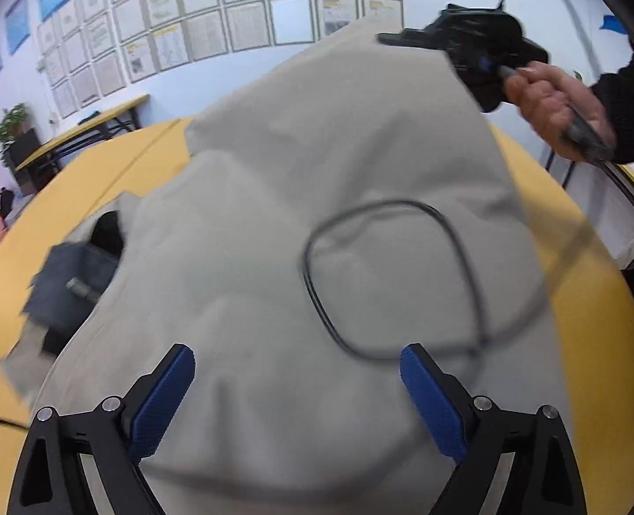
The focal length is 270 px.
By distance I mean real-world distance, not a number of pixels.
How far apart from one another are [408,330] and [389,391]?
0.04m

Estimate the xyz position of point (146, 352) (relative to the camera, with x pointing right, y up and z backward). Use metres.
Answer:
(-0.118, -0.065, -0.154)

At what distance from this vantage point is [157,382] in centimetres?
7.1

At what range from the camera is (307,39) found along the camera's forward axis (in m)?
1.13

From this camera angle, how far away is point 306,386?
0.483ft

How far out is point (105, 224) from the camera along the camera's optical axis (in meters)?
0.24

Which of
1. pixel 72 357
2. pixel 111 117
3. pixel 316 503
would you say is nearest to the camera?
pixel 316 503

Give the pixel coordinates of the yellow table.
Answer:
(575,334)

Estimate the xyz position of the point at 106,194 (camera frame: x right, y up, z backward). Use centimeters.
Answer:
(-34.8, 11.2, -34.5)

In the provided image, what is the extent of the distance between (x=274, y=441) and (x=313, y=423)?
0.080 ft

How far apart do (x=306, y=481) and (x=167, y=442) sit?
0.284 ft

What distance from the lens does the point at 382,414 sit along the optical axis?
5.30 inches

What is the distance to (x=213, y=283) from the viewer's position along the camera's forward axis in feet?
0.62

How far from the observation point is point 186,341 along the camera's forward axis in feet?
0.52

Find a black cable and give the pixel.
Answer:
(479, 304)

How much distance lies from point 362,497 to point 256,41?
1.73 metres

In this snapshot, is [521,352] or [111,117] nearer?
[521,352]

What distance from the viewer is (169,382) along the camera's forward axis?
7.7 centimetres

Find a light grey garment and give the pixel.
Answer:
(252, 252)

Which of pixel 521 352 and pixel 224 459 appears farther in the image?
pixel 521 352

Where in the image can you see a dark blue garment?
[59,300]
